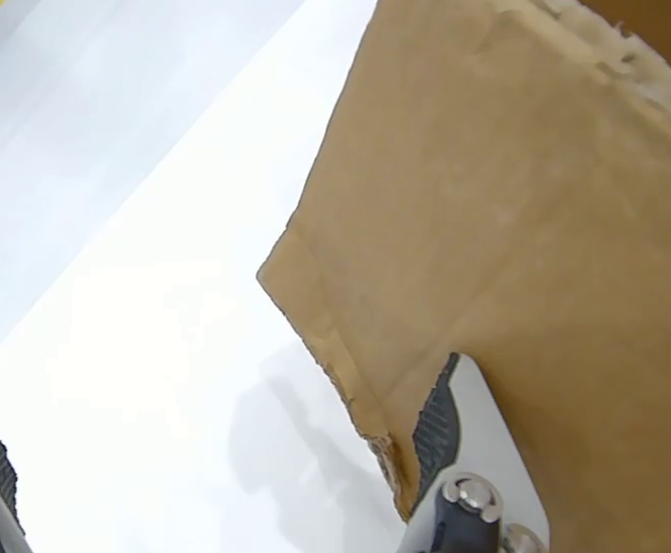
depth from camera for the spot at pixel [31, 200]

approximately 4.6 ft

Pick the farther one: the spot at pixel [230, 335] or the spot at pixel [190, 57].

the spot at pixel [190, 57]

Looking at this photo, what's the depth of the spot at pixel [119, 0]?

approximately 5.5 ft

please estimate depth for the spot at pixel [180, 234]

approximately 1.0 ft

